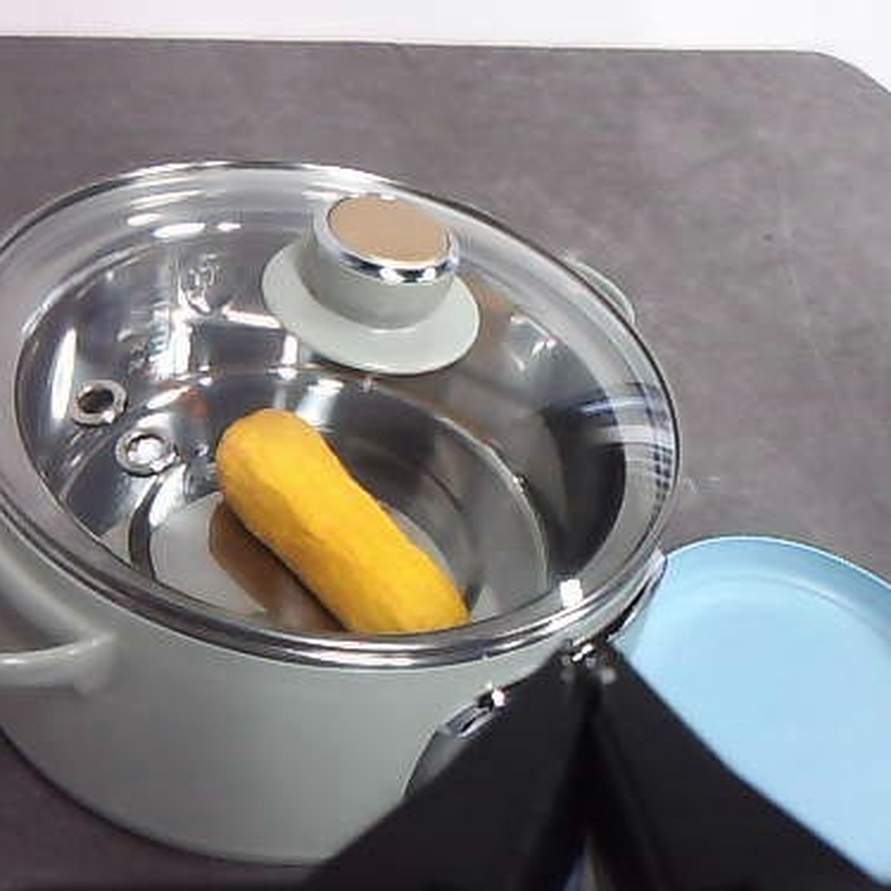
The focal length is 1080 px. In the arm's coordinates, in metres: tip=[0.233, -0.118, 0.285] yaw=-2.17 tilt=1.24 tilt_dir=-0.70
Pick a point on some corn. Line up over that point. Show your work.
Corn: at (343, 523)
Where the gripper would land: below the picture
Error right in the picture ~ -0.039 m
Error up in the picture ~ 0.188 m
Picture right, in the arm's axes = (cos(yaw), sin(yaw)) = (cos(-2.17), sin(-2.17)) = (-0.564, -0.826)
Picture up, in the arm's axes = (-sin(yaw), cos(yaw)) = (0.826, -0.564)
Move = error right * picture right + error up * picture up = -0.039 * (-0.564, -0.826) + 0.188 * (0.826, -0.564) = (0.177, -0.074) m
Goal = tip + move = (0.233, -0.118) + (0.177, -0.074) = (0.410, -0.192) m
Distance to move = sqrt(0.177**2 + (-0.074)**2) = 0.192 m
Lined up to begin with (within 0.02 m)? 0.192 >= 0.02, so no
